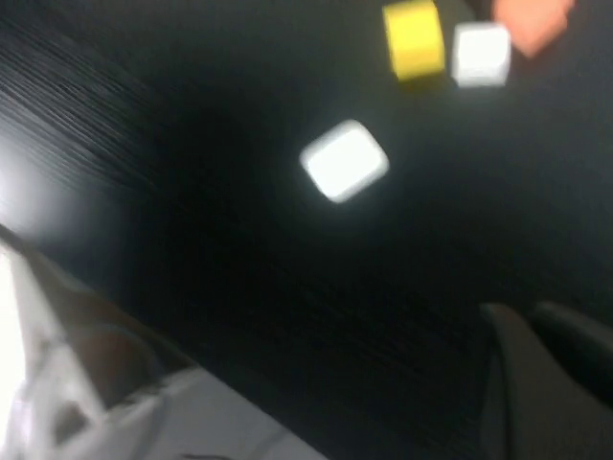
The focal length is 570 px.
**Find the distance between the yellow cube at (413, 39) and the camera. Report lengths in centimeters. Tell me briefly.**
The yellow cube at (413, 39) appears at a camera distance of 40.4 centimeters.

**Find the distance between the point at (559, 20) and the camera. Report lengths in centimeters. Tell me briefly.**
The point at (559, 20) appears at a camera distance of 41.0 centimeters.

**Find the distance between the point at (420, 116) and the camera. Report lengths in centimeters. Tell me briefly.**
The point at (420, 116) appears at a camera distance of 42.2 centimeters.

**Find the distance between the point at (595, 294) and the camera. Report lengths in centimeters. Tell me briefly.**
The point at (595, 294) appears at a camera distance of 37.5 centimeters.

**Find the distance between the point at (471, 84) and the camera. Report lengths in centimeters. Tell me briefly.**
The point at (471, 84) appears at a camera distance of 41.8 centimeters.

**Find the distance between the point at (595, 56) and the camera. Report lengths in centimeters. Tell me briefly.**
The point at (595, 56) appears at a camera distance of 40.9 centimeters.

